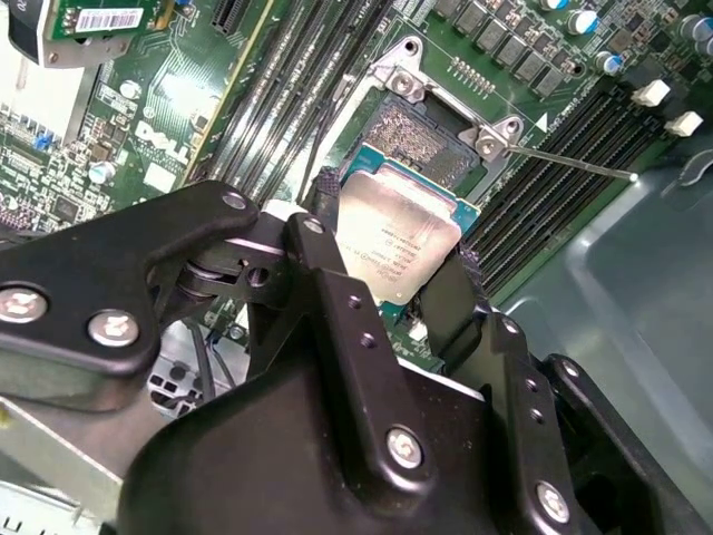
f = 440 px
### Is the spot at pixel (x=625, y=351) nearer to the point the photo was taken from than the spot at pixel (x=160, y=176)? (yes/no)
yes

### Judge whether the spot at pixel (x=471, y=229) lies more than 40 cm away from the camera. (yes/no)
no

### Now determine: the spot at pixel (x=237, y=103) or the spot at pixel (x=154, y=208), which is farther from the camera?
The farther one is the spot at pixel (x=237, y=103).

### distance from the spot at pixel (x=467, y=509) to the spot at pixel (x=625, y=351)?
That's roughly 13.0 cm.

### Please tell me the depth of the spot at pixel (x=467, y=509) as seen from the camera.
6.6 cm, roughly.

